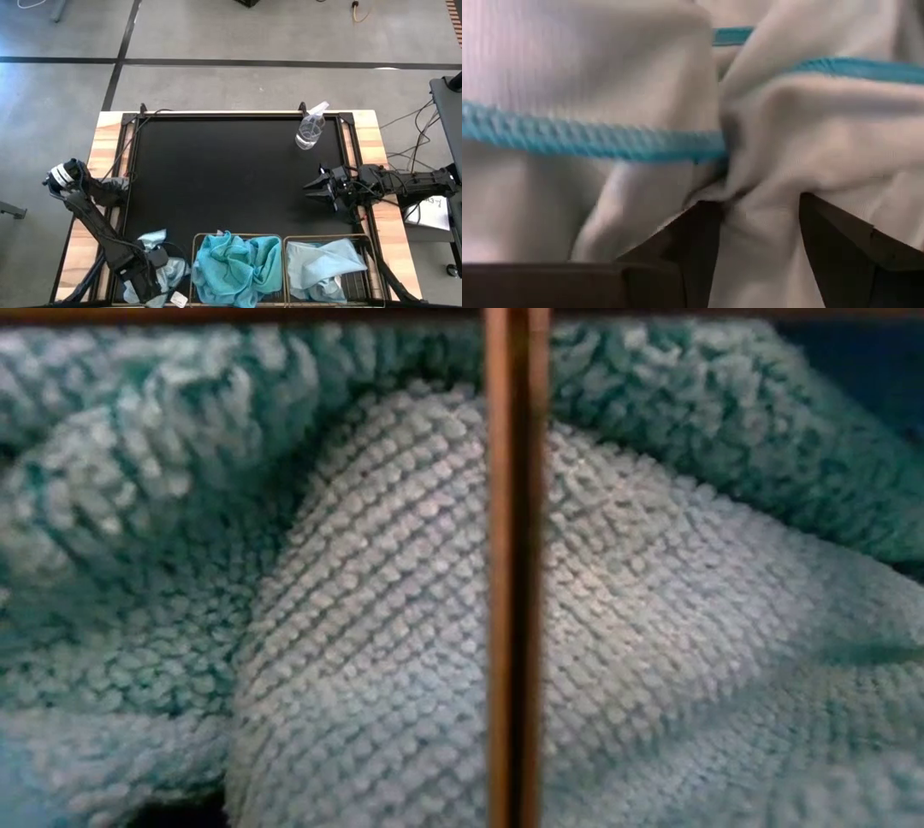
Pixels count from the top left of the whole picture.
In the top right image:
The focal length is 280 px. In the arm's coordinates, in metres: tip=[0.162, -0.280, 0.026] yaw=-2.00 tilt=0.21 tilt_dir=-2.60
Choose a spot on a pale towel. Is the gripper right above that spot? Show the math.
Pale towel: at (835, 128)
Spot straight below the gripper: (760, 205)
Error right in the picture ≈ 0.026 m
Error up in the picture ≈ 0.030 m
Picture right, in the arm's axes = (cos(yaw), sin(yaw)) = (cos(-2.00), sin(-2.00)) = (-0.416, -0.909)
Picture up, in the arm's axes = (-sin(yaw), cos(yaw)) = (0.909, -0.416)
Move = error right × picture right + error up × picture up = 0.026 × (-0.416, -0.909) + 0.030 × (0.909, -0.416) = (0.016, -0.036) m
Goal = tip + move = (0.162, -0.280) + (0.016, -0.036) = (0.178, -0.316) m
Length of the move = √(0.016² + (-0.036)²) = 0.039 m
Lined up (within 0.02 m)? 0.039 ≥ 0.02, so no
